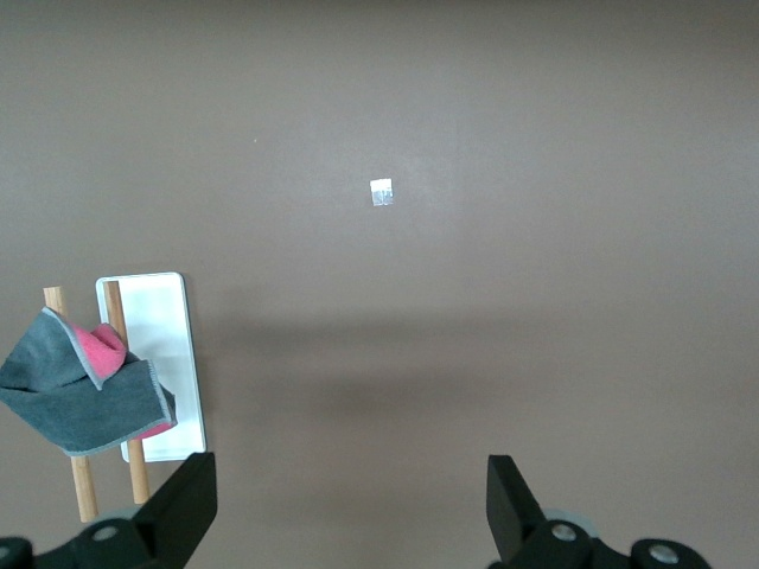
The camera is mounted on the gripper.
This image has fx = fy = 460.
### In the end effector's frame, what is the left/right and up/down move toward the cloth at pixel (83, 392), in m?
left: 0.27, down: 0.06

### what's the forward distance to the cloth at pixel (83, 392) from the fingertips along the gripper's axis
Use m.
0.26

